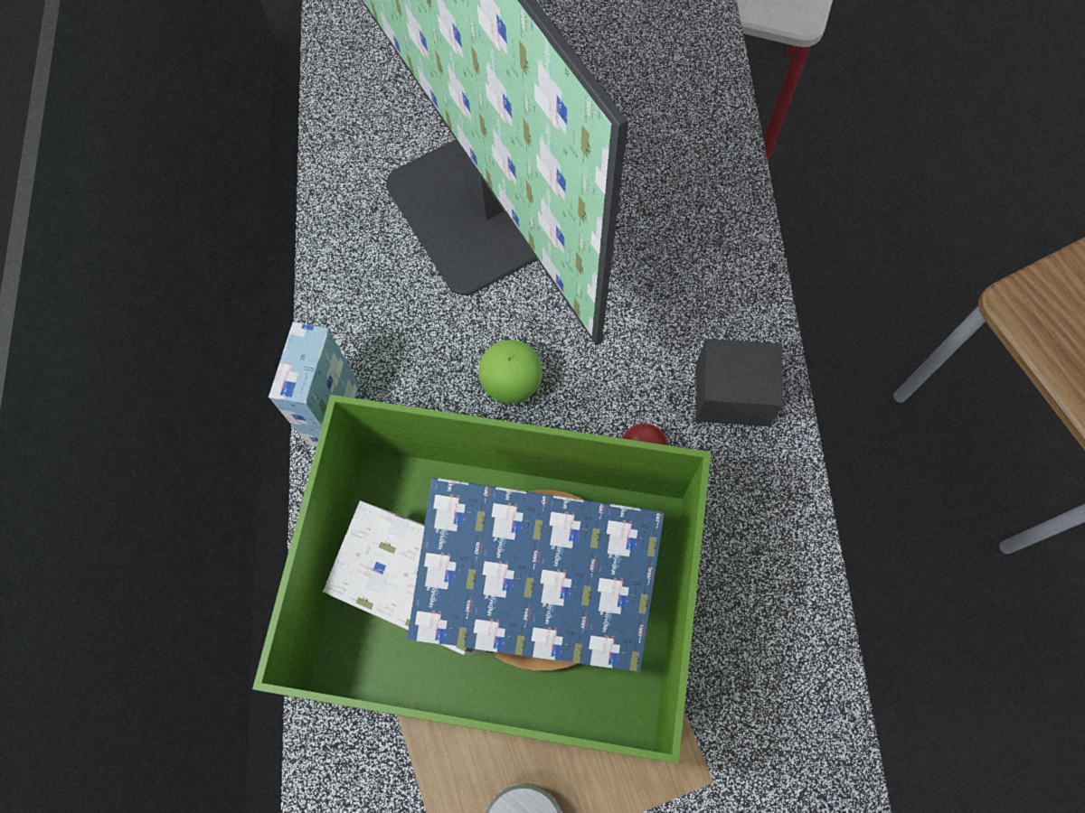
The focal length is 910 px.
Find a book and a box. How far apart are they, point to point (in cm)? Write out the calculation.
Book: at (535, 574), depth ≈ 89.6 cm
Box: at (739, 382), depth ≈ 105.4 cm
Difference in the image plane ≈ 30.5 cm
Depth difference = 105.4 - 89.6 = 15.8 cm
Distance = sqrt(difference in the image plane^2 + depth difference^2) = sqrt(30.5^2 + 15.8^2) = 34.3 cm
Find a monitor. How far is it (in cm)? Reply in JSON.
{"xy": [514, 145], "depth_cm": 88.9}
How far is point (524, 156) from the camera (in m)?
0.878
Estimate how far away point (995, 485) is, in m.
1.935
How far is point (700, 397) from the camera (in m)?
1.086
